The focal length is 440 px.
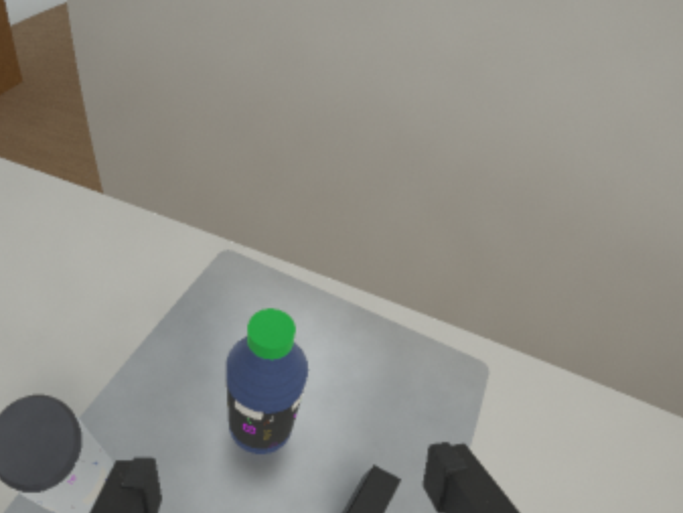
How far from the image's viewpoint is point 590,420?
442 mm

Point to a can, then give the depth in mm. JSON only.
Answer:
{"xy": [47, 455], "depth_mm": 216}

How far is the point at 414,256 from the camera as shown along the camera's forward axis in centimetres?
86.7

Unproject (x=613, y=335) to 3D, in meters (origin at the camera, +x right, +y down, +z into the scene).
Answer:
(0.587, 0.157, 0.815)

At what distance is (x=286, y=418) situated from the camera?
12.30 inches

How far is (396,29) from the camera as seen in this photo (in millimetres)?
590

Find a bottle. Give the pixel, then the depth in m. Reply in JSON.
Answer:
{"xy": [264, 382], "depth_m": 0.273}

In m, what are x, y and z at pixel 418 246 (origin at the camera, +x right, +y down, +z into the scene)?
(0.150, -0.020, 0.847)

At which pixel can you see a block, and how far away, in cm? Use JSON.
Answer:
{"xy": [369, 501], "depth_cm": 30.9}

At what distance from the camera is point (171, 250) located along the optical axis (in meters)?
0.50

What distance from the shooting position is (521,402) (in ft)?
1.46

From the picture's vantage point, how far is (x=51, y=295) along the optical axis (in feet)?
1.39

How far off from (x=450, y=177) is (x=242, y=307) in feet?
1.44

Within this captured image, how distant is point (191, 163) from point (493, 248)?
0.63 metres

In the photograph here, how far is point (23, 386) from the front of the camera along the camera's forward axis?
34.2cm
